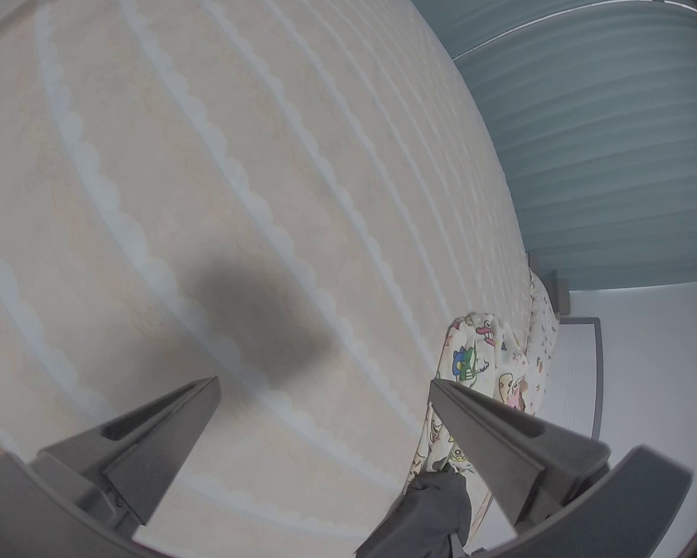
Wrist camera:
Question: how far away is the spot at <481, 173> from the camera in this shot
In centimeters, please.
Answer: 55.4

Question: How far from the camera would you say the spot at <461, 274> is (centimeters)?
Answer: 36.9

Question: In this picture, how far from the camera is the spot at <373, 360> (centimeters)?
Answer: 21.0

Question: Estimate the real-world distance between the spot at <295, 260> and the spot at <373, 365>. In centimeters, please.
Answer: 12.4

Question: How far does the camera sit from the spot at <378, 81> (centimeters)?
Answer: 25.3

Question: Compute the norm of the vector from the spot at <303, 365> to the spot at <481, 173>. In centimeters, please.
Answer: 66.3

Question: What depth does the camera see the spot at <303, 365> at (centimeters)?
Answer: 15.9

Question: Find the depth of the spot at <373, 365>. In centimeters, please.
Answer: 21.0

